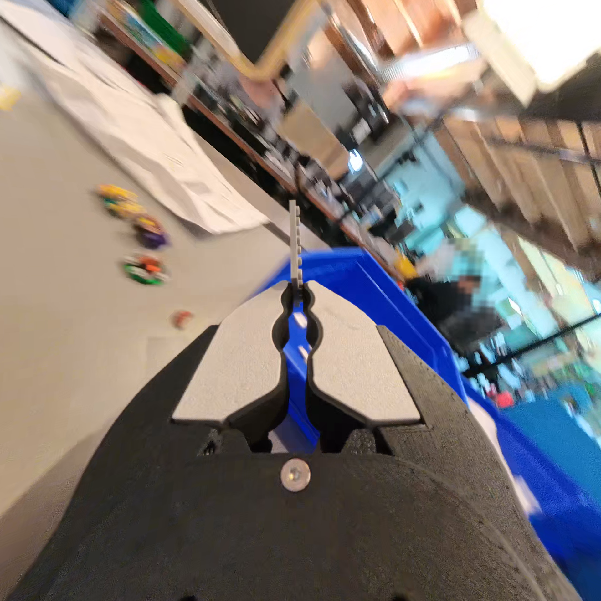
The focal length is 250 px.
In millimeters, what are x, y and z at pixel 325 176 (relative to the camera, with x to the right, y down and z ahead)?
(190, -934, 1902)

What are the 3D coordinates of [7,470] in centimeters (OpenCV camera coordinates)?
(-12.1, 7.0, 10.4)

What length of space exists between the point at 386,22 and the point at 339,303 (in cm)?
674.7

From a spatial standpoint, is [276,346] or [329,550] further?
[276,346]

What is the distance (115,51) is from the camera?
1.32m

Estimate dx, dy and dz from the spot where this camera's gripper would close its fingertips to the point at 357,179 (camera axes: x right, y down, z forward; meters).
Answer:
(0.536, -1.140, 2.242)

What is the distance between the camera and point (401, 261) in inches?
89.03

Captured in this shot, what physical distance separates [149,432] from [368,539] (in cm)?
5.2

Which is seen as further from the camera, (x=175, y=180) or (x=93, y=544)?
(x=175, y=180)

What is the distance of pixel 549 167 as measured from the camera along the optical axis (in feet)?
14.01

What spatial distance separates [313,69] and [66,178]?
18.939 ft

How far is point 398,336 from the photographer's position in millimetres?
429

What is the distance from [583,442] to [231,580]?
0.67m

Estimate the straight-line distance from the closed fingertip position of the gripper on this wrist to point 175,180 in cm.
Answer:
23.1

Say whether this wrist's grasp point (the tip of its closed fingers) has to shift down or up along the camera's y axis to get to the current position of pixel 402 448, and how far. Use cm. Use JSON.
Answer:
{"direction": "down", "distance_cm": 4.2}

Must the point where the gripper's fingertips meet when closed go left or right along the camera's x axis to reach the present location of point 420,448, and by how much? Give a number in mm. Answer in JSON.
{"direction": "right", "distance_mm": 29}

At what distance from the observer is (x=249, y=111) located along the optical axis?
1.74m

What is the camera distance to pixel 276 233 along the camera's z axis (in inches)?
19.02

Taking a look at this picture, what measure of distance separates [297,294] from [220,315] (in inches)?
5.66

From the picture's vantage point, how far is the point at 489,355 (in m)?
3.27

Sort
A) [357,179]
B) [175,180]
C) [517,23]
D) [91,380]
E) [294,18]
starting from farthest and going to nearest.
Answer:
[357,179], [517,23], [294,18], [175,180], [91,380]

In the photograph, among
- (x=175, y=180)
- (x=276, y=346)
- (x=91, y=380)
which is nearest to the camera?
(x=276, y=346)

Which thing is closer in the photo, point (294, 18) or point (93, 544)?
point (93, 544)

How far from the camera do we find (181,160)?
37.8cm

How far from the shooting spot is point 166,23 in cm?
144.3

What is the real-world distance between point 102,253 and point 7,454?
0.14 meters

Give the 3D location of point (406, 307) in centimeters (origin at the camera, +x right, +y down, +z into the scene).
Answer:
(17.6, 1.2, 42.0)
